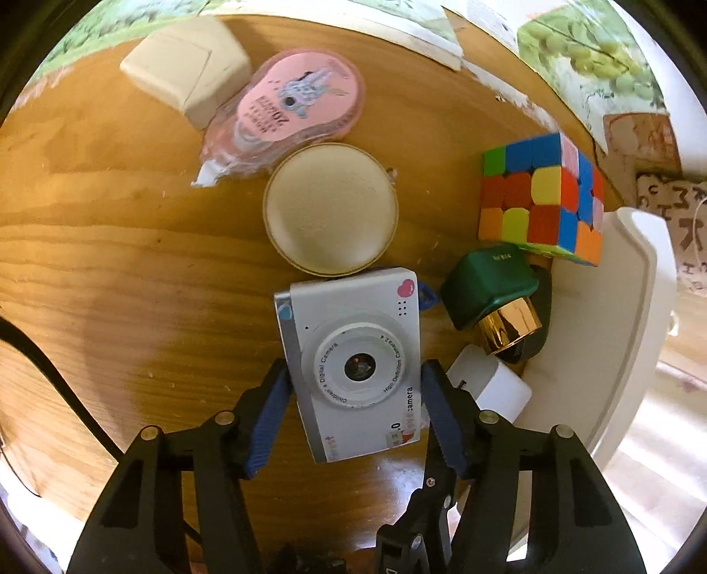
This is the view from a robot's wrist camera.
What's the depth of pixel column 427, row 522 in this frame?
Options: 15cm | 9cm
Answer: 9cm
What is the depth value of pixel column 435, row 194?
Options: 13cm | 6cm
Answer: 13cm
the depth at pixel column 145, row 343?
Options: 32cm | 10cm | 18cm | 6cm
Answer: 10cm
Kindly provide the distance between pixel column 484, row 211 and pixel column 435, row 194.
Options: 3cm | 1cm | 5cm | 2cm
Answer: 3cm
